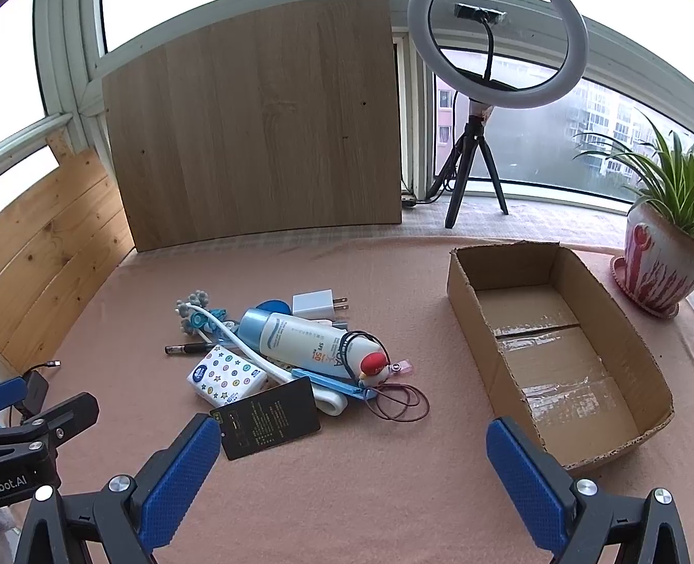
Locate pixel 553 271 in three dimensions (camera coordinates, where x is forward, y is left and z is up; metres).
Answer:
(0.354, -0.271, 0.022)

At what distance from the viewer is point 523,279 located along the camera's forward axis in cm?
36.1

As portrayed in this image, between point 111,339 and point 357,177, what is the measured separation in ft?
1.504

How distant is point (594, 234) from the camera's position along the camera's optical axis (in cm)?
48.2

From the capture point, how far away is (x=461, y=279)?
30.4cm

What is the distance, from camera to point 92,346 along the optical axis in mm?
366

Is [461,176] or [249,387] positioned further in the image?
[461,176]

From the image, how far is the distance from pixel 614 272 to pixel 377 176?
0.415 metres

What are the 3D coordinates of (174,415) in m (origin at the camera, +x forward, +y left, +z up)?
(0.274, 0.183, -0.133)

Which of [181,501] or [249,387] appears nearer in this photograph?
[181,501]

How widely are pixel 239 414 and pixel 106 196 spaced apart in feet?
2.027

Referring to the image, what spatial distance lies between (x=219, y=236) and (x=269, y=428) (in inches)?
16.27

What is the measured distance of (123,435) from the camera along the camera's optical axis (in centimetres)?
25.3

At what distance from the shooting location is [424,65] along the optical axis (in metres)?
0.436

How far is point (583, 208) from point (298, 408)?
728mm

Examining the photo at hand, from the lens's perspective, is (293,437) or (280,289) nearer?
(293,437)

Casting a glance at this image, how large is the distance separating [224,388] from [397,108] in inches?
17.55

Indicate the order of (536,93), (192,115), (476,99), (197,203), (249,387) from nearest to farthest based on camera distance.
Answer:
(249,387)
(536,93)
(476,99)
(192,115)
(197,203)

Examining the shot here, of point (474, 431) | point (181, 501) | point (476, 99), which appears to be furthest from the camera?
point (476, 99)

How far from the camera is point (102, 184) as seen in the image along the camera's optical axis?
20.72 inches

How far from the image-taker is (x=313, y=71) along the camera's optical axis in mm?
412

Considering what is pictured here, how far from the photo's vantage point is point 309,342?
29.2cm

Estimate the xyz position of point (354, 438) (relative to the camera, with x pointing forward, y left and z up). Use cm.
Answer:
(24.6, -0.6, -13.2)
